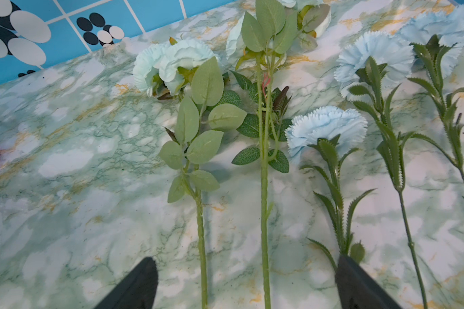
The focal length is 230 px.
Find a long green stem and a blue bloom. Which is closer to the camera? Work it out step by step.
Long green stem: pixel (411, 245), depth ≈ 16.3 cm
Blue bloom: pixel (328, 121), depth ≈ 19.4 cm
Comparison: 16.3 < 19.4
Closer: long green stem
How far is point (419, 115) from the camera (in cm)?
23.6
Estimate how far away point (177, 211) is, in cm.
24.2
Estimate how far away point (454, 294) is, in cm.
16.1
